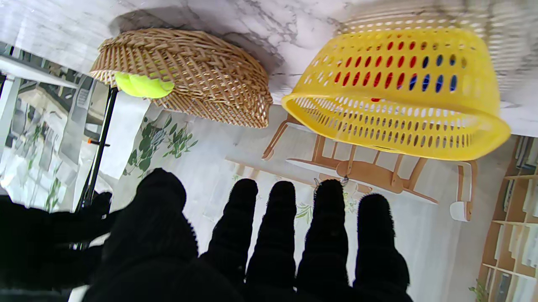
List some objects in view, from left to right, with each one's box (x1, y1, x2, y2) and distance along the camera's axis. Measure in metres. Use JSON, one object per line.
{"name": "black metal stand", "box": [76, 87, 118, 211], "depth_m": 1.175}
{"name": "brown wicker basket", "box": [90, 29, 272, 128], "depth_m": 0.256}
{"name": "wooden chair", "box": [262, 114, 310, 161], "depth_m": 0.777}
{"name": "yellow plastic basket", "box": [282, 29, 510, 160], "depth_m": 0.136}
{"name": "wooden chair", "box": [286, 135, 372, 193], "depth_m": 0.679}
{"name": "wooden chair", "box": [336, 146, 438, 204], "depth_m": 0.634}
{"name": "wooden chair", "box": [450, 160, 478, 221], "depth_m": 0.586}
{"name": "wooden shelf", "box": [477, 143, 538, 302], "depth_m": 0.543}

